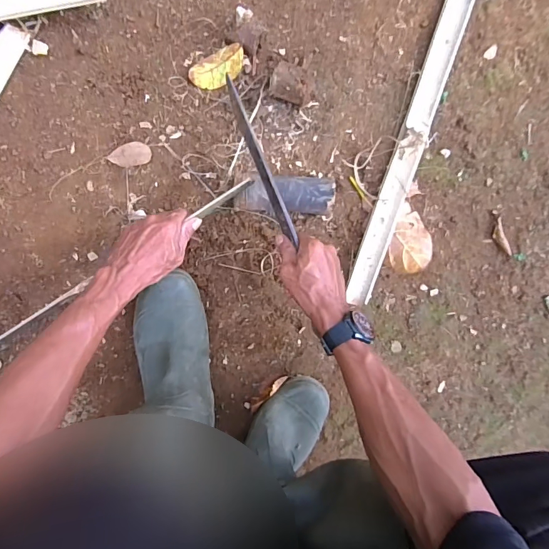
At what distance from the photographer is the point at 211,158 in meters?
0.569

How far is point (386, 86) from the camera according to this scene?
0.615 m

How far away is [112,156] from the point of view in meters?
0.539

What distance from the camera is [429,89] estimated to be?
60.8cm

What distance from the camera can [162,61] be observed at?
554mm

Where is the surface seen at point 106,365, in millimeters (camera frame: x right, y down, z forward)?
(-251, 135, 565)

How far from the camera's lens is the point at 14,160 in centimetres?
50.8

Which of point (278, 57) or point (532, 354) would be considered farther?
point (532, 354)

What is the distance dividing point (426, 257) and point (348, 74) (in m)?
0.294

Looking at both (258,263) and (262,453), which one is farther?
(258,263)

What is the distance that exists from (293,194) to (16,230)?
384mm

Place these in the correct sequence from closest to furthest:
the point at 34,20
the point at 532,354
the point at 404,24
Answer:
the point at 34,20 < the point at 404,24 < the point at 532,354

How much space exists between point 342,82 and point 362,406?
45.4 cm

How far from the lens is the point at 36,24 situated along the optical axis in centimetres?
50.1

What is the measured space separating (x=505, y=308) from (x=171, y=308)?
0.527 meters

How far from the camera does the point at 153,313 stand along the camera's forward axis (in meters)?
0.533

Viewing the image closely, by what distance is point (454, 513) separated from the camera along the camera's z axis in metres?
0.338

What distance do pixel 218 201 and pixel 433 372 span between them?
43.9cm

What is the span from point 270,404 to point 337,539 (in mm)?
207

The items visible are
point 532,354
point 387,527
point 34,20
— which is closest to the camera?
point 387,527

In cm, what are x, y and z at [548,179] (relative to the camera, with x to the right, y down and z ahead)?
(41.0, -14.3, 65.8)

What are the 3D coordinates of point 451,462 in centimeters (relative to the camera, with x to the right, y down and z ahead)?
(14.7, 16.0, 35.7)
